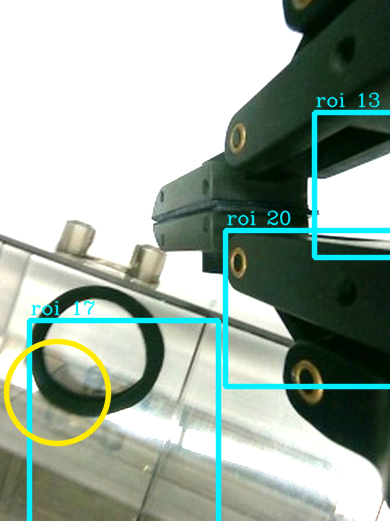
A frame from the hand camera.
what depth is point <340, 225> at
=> 0.179 m
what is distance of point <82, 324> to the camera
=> 0.204 m
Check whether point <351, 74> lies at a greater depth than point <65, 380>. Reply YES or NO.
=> NO
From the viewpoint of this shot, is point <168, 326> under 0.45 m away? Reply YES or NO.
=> YES
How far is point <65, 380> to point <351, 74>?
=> 0.190 m
